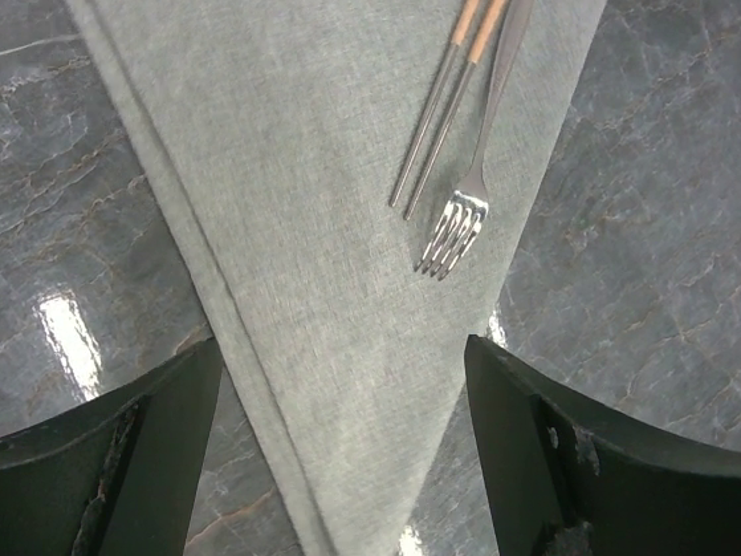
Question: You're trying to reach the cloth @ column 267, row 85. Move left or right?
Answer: left

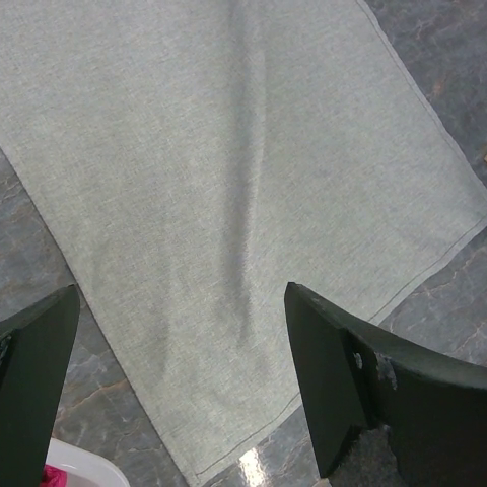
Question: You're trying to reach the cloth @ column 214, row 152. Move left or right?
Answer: right

